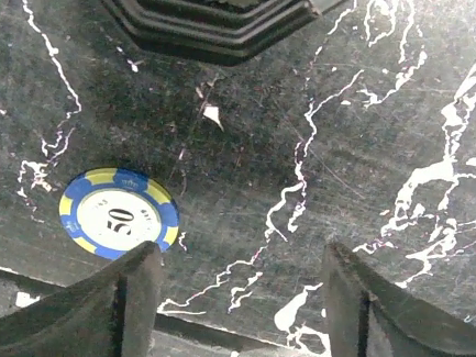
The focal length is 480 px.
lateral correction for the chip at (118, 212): Left
